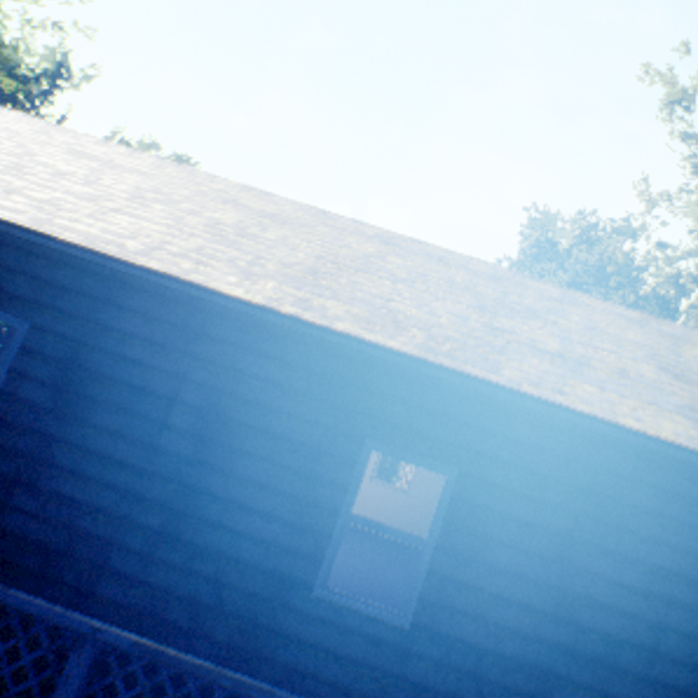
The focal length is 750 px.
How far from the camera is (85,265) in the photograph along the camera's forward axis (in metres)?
9.16

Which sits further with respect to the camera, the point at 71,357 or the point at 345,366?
the point at 71,357

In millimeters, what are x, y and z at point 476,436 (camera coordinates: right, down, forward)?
(1411, 912, 8211)

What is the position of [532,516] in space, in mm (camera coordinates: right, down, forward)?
(1964, 1714, 8038)

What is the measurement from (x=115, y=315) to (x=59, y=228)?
1.31 meters

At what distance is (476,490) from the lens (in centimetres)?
817

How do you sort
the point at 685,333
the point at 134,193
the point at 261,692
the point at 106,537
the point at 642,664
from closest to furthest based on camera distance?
the point at 642,664 → the point at 261,692 → the point at 106,537 → the point at 134,193 → the point at 685,333

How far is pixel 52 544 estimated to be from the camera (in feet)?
29.3

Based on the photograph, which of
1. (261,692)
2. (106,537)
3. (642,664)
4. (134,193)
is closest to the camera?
(642,664)

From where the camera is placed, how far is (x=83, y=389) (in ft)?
29.6

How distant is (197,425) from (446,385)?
8.83 feet

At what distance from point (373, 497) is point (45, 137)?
10292 millimetres

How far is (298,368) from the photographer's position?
8619 millimetres

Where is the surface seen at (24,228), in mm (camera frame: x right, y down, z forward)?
(-3071, -1239, 7896)

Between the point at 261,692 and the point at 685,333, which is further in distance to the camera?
the point at 685,333

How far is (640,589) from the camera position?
25.5ft

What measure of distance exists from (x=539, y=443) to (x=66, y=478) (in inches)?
197

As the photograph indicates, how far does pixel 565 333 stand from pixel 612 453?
2072 millimetres

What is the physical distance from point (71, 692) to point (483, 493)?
14.6 ft

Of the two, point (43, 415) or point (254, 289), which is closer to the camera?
point (254, 289)

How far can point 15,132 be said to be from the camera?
1298 centimetres

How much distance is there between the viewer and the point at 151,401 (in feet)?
29.1

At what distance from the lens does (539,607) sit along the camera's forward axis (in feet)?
26.1
